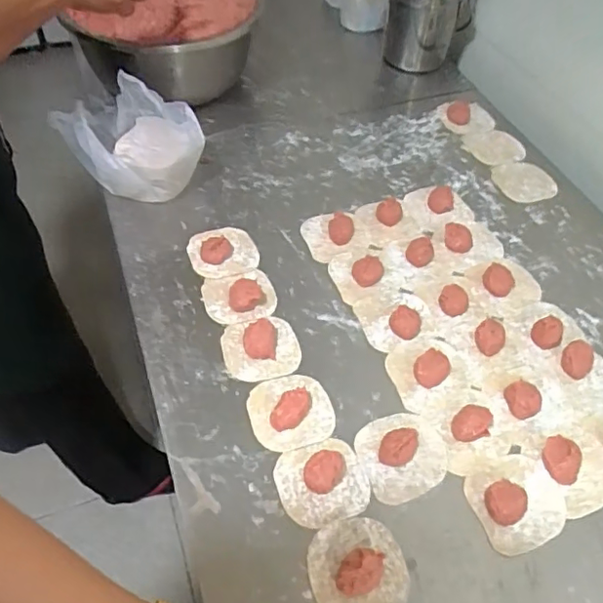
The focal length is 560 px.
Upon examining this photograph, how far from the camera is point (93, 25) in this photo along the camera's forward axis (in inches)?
31.68

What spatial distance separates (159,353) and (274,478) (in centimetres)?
18.0

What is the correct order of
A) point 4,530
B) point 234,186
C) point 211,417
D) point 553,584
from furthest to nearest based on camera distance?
point 234,186 > point 211,417 > point 553,584 > point 4,530

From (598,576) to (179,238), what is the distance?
1.800ft

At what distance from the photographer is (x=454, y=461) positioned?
51.7cm

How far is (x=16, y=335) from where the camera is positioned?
792 mm

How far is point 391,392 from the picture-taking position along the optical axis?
0.563 metres

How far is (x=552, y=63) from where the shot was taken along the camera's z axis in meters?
0.922

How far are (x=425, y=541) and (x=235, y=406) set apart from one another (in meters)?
0.210

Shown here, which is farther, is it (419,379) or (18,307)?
(18,307)

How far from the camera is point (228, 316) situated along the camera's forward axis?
1.998 feet

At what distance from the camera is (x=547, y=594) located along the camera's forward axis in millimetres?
451

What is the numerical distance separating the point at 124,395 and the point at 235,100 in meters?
0.809

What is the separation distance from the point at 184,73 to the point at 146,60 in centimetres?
5.4

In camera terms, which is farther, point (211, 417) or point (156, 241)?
point (156, 241)

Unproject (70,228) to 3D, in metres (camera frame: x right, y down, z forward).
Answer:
(-0.753, -0.237, 1.833)

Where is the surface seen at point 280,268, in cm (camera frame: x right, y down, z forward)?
(-2.5, -3.8, 66.1)

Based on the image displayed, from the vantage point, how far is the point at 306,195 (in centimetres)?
74.8

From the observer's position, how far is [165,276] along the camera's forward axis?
0.640 m

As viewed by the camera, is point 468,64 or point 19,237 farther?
point 468,64

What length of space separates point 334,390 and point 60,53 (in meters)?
2.223

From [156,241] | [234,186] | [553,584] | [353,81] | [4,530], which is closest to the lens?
[4,530]

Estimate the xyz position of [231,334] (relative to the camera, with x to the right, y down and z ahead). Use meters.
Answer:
(-0.074, 0.035, 0.596)
